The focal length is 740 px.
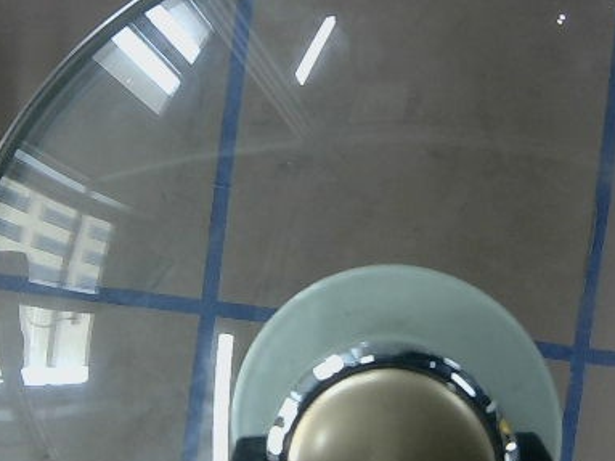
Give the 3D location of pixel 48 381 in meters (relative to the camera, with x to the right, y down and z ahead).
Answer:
(-0.075, 0.044, 0.222)

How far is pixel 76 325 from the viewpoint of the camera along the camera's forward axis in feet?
0.74

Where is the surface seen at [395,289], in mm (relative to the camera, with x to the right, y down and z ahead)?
(19, 13, 161)

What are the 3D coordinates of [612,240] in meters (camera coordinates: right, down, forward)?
(0.185, 0.006, 0.444)

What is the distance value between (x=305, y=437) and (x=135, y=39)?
0.12 m

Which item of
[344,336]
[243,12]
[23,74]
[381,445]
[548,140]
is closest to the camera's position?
[381,445]

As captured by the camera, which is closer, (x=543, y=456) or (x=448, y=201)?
(x=543, y=456)

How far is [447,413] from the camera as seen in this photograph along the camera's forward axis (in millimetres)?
138

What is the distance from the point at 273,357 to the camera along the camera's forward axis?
0.525 feet

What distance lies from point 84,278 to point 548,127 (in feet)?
0.88

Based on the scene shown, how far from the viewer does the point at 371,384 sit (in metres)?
0.14

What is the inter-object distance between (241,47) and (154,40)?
25 millimetres

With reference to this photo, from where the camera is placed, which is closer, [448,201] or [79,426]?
[79,426]

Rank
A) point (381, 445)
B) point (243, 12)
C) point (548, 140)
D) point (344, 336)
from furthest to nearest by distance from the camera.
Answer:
point (548, 140) > point (243, 12) > point (344, 336) > point (381, 445)

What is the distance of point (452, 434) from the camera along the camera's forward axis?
0.450ft

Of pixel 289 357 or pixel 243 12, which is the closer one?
pixel 289 357

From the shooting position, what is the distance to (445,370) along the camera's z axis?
13.9 centimetres

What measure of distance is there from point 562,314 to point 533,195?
8.9 centimetres

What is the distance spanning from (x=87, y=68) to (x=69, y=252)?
0.178 ft

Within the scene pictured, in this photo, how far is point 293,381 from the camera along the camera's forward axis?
15.9 cm

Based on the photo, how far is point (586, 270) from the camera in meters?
0.46

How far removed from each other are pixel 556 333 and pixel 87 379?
1.066ft

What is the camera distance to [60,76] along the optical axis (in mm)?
203
